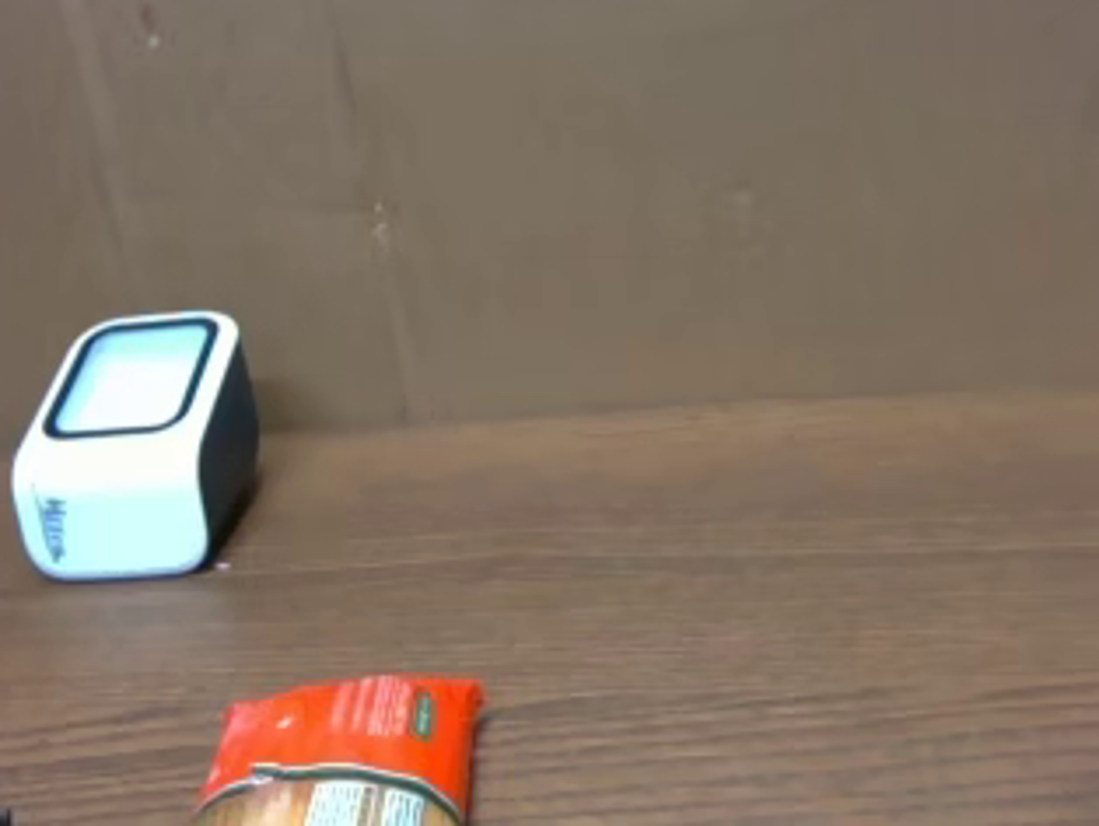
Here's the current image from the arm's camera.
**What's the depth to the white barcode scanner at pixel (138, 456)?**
~50.9 cm

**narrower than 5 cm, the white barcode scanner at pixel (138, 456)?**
no

